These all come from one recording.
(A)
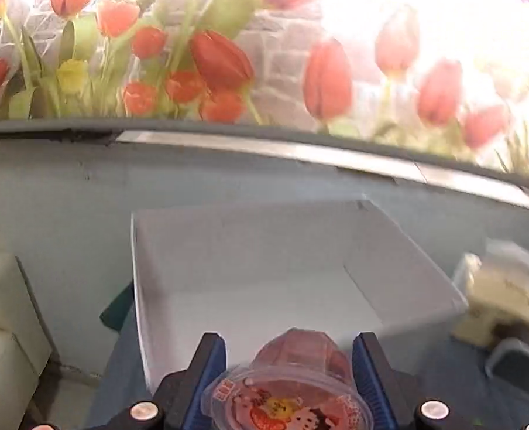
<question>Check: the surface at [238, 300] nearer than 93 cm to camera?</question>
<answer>Yes.</answer>
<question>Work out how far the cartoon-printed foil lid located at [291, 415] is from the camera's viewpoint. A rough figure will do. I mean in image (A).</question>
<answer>Estimated at 8 cm.</answer>
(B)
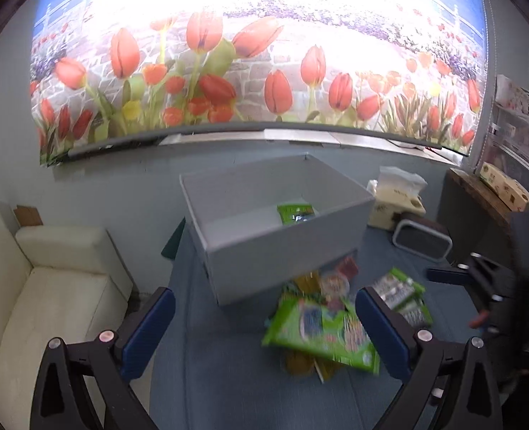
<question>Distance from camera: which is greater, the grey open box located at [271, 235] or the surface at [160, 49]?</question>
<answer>The surface at [160, 49] is further away.</answer>
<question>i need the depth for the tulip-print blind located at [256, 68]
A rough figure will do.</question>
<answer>The camera is 39 cm from the tulip-print blind located at [256, 68].</answer>
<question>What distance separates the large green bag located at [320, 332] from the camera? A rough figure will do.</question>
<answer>The depth is 23 cm.</answer>
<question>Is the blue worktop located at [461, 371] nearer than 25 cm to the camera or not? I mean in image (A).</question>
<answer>No.</answer>
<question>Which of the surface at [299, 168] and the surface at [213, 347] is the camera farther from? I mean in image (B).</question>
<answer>The surface at [299, 168] is further.</answer>
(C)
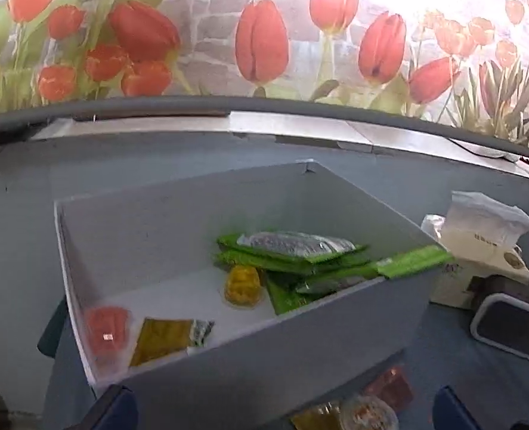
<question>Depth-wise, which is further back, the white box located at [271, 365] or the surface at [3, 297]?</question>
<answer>It would be the surface at [3, 297].</answer>
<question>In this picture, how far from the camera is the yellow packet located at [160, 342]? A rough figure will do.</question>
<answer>29 cm, roughly.</answer>
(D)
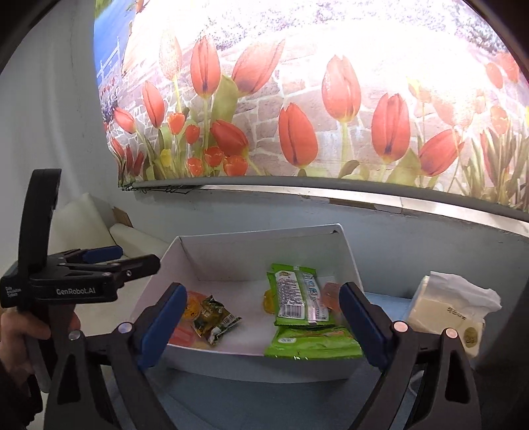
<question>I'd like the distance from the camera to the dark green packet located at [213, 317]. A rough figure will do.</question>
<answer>Roughly 29 cm.</answer>
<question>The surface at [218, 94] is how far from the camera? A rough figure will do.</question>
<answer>Looks like 30 cm.</answer>
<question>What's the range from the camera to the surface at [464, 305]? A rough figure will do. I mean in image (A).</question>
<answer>Estimated at 29 cm.</answer>
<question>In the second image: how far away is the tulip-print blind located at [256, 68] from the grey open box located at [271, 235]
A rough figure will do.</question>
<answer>That's roughly 36 cm.</answer>
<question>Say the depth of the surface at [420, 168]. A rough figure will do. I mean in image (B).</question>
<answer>Maybe 58 cm.</answer>
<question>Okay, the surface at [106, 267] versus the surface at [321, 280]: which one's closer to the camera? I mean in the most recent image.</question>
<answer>The surface at [106, 267] is closer to the camera.</answer>
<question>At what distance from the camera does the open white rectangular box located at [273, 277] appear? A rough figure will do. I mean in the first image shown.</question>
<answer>Somewhere near 46 cm.</answer>
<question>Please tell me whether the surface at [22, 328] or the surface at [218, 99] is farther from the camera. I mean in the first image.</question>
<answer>The surface at [22, 328] is further.</answer>
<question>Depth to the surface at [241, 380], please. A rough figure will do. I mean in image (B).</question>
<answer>Around 21 cm.</answer>
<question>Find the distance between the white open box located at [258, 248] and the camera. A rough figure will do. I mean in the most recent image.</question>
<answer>Its depth is about 34 cm.</answer>
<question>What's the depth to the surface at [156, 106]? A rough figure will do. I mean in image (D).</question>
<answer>About 39 cm.</answer>
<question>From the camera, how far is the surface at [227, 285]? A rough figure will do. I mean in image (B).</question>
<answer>28 cm or so.</answer>
